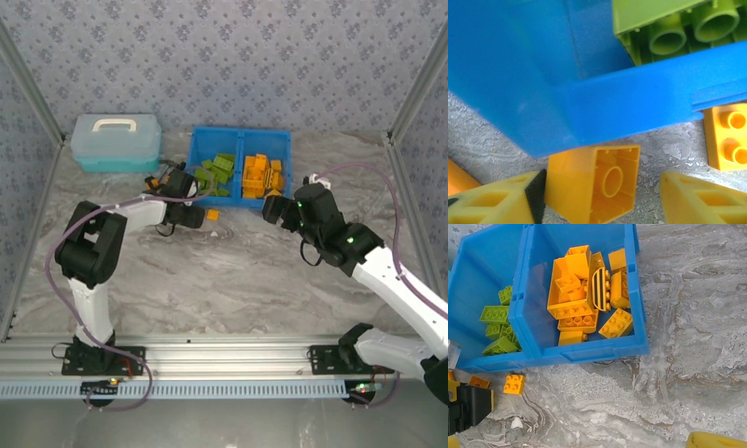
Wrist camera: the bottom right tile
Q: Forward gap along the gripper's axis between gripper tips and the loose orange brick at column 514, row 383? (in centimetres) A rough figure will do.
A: 26 cm.
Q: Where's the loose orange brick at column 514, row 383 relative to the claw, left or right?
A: Left.
